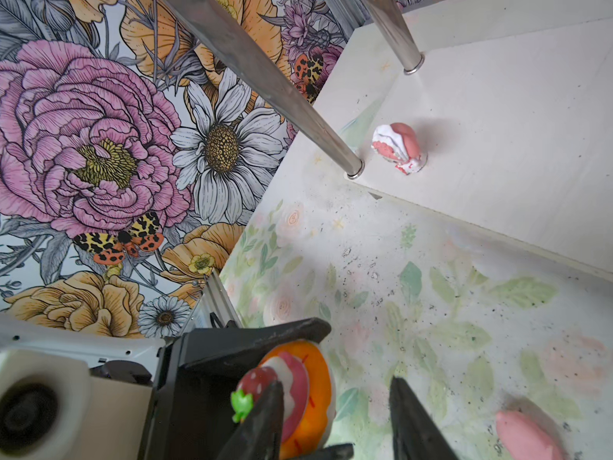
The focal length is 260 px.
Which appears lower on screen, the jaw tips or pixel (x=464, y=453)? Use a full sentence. In the frame, pixel (x=464, y=453) appears lower than the jaw tips.
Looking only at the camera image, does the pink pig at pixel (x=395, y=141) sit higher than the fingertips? Yes.
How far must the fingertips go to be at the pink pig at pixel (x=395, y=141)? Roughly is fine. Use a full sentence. The gap from the gripper tips to the pink pig at pixel (x=395, y=141) is around 9 inches.
